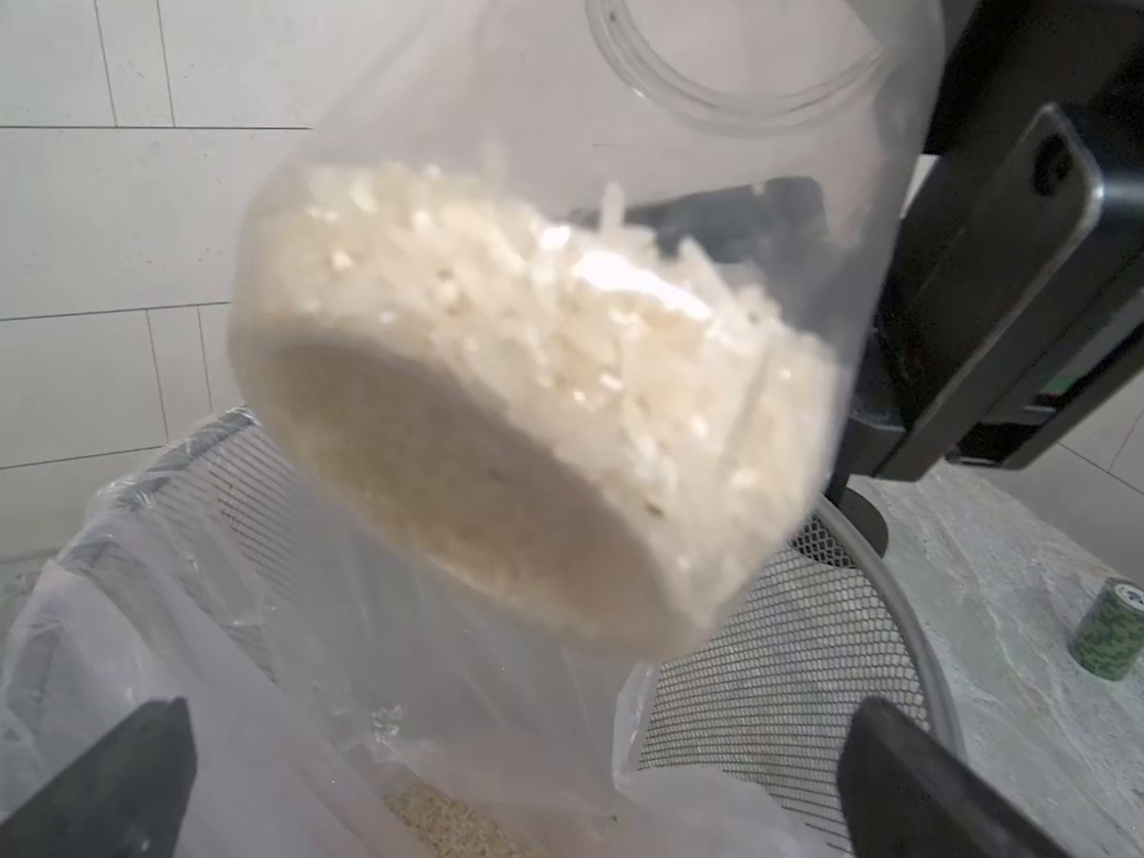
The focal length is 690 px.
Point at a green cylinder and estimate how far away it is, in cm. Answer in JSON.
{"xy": [1113, 631], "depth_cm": 53.6}
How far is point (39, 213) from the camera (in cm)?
50.5
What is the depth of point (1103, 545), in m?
0.758
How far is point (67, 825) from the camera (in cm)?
6.9
